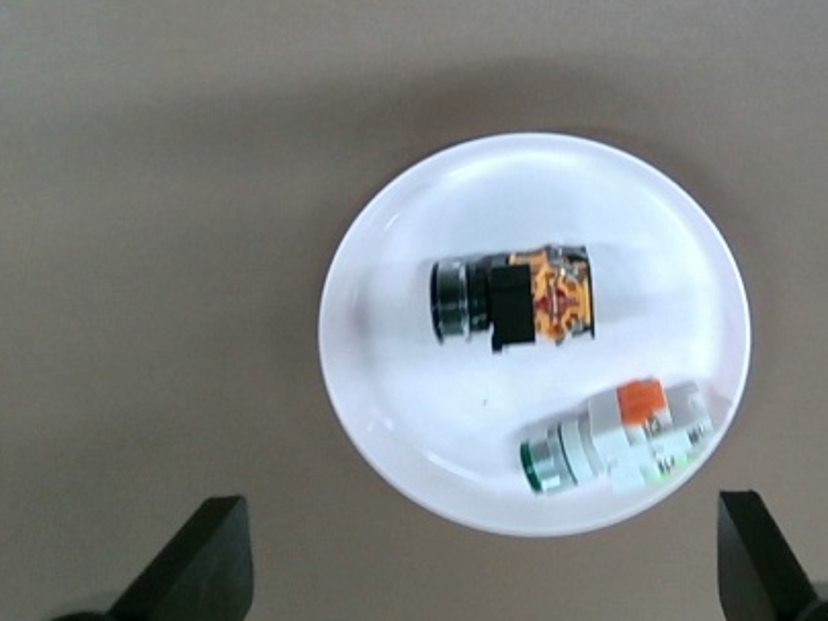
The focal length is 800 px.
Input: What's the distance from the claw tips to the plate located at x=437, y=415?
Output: Approximately 20.7 centimetres.
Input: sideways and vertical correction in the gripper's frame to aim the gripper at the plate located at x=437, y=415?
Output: Left by 3.2 centimetres, down by 5.4 centimetres.
